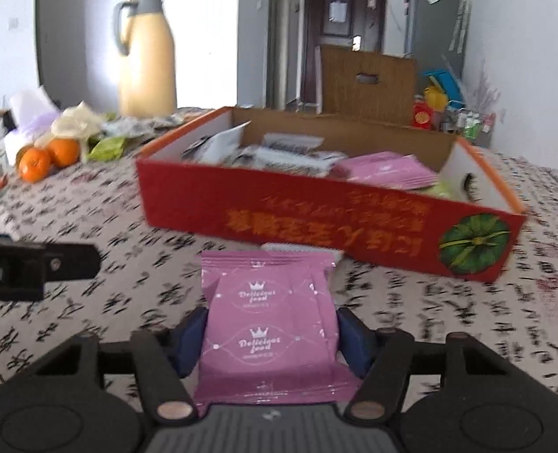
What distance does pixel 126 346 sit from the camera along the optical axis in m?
0.08

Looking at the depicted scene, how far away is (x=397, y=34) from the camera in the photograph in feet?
12.52

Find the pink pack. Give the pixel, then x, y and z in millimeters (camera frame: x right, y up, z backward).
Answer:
(269,323), at (-4, -38, -124)

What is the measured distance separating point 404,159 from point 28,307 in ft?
1.11

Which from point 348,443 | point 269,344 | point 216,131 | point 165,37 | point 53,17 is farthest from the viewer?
point 53,17

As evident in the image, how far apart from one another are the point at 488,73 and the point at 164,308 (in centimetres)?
246.8

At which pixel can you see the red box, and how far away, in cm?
(328, 219), 24.2 cm

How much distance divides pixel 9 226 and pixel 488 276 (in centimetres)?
48.7

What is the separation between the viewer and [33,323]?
17.9 centimetres

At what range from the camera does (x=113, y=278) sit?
0.23 metres

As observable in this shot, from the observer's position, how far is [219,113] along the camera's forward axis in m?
0.41

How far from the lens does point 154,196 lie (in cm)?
27.1

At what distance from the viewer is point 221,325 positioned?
0.12m

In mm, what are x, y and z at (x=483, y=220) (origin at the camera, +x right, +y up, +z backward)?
(152, 5, -210)

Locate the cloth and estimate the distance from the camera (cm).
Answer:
(492, 337), 18.9 cm

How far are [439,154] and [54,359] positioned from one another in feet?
1.51

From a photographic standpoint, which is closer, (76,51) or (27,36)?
(27,36)

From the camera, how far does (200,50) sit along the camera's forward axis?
2578 millimetres

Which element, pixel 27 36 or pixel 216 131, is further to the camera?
pixel 27 36

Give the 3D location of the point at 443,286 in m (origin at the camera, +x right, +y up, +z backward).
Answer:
(0.131, -0.047, -0.237)
